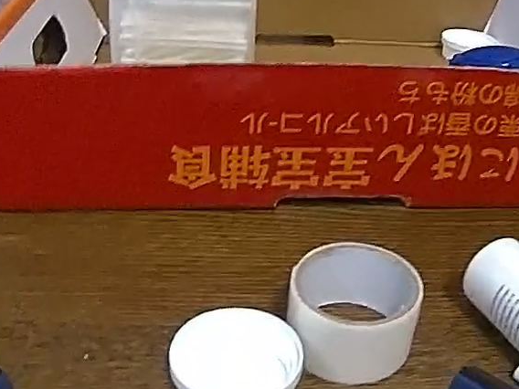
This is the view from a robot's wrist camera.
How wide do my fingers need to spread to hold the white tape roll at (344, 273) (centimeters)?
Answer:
Approximately 4.2cm.
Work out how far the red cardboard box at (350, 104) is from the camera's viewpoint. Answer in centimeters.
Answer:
Approximately 27.2cm.
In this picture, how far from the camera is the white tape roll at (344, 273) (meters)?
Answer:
Approximately 0.241m.
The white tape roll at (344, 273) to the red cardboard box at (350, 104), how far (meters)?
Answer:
Approximately 0.072m.
